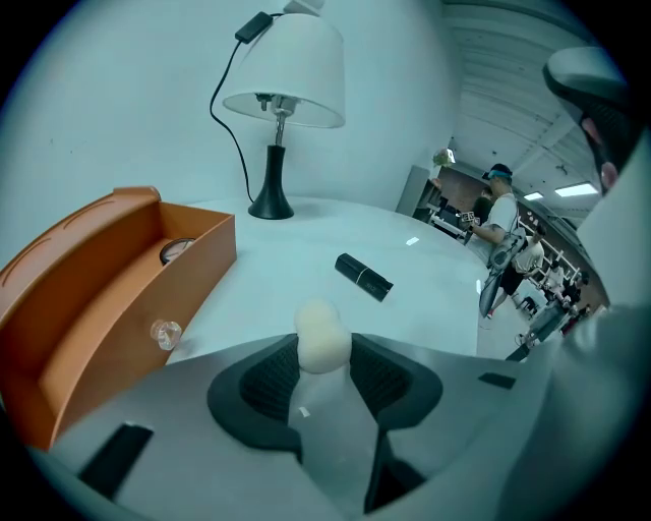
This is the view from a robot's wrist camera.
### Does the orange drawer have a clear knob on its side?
Yes, a clear knob.

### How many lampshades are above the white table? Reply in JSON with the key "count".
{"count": 1}

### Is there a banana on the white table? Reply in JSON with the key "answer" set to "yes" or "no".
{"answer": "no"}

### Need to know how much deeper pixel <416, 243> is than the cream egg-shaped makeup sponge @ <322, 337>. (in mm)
Around 270 mm.

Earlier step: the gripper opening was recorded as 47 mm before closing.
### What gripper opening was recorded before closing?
The recorded gripper opening was 47 mm.

